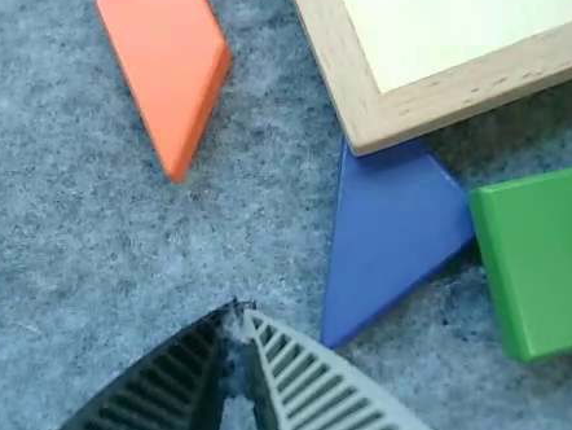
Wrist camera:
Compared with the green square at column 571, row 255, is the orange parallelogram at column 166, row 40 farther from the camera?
yep
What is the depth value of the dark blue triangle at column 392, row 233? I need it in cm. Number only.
12.5
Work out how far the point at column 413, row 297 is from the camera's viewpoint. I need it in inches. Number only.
5.2
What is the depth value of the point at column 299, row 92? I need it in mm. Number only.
144
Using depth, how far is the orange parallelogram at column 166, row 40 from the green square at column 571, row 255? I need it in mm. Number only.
99
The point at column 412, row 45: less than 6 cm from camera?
nope
